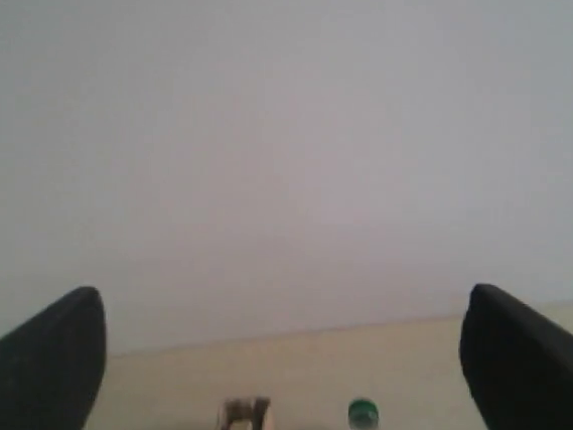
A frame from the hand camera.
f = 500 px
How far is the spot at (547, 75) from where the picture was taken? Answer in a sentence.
From the lens, the spot at (547, 75) is about 550 mm away.
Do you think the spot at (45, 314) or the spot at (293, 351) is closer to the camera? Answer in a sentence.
Between the spot at (45, 314) and the spot at (293, 351), the one that comes first in depth is the spot at (45, 314).
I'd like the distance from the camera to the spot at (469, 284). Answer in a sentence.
The spot at (469, 284) is at a depth of 690 mm.
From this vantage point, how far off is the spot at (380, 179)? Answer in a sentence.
Relative to the camera, the spot at (380, 179) sits at a depth of 624 mm.
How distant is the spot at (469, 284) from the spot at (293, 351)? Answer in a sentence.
The direct distance between the spot at (293, 351) and the spot at (469, 284) works out to 261 mm.
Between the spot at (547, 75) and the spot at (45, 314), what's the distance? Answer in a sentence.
The actual distance between the spot at (547, 75) and the spot at (45, 314) is close to 589 mm.
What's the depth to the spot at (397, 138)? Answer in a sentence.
The spot at (397, 138) has a depth from the camera of 597 mm.
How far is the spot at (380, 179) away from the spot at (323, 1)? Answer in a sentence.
The Euclidean distance from the spot at (380, 179) to the spot at (323, 1) measures 224 mm.
